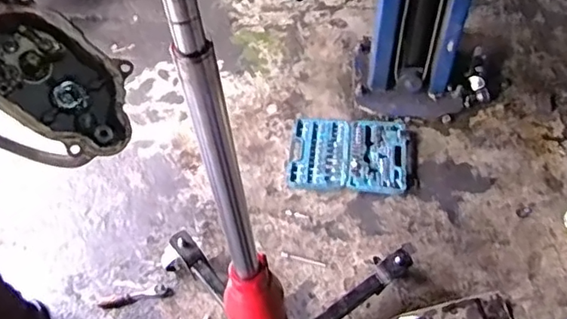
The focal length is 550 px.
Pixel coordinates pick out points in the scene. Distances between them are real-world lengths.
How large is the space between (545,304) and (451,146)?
57.4 cm

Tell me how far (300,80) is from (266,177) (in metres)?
0.45

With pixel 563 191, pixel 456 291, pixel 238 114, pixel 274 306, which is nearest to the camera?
pixel 274 306

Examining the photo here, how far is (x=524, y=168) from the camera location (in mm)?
1764

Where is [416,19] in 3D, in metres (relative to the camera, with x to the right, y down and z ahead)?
(0.431, -0.454, 1.742)

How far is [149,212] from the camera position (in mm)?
1777

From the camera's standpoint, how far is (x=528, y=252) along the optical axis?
158.7 centimetres

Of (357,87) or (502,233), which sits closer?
(502,233)

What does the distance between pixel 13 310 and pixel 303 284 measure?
739 mm

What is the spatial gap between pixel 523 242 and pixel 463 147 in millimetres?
374

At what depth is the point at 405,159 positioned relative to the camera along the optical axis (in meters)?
1.79

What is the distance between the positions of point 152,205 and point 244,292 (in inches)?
36.39

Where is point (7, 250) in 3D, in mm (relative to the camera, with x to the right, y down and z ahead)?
(-815, 267, 1703)

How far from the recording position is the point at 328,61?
2072mm

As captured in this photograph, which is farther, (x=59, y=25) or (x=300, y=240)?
(x=300, y=240)

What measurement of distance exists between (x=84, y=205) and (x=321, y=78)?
0.93m

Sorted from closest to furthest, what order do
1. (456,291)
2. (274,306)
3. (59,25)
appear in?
(59,25), (274,306), (456,291)

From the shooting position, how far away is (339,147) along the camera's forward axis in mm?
1829

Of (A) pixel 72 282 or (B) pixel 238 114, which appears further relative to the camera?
(B) pixel 238 114

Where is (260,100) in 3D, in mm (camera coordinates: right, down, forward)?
(-84, -217, 2013)

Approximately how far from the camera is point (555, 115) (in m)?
1.86

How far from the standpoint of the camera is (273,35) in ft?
7.22

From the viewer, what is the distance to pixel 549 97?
75.06 inches
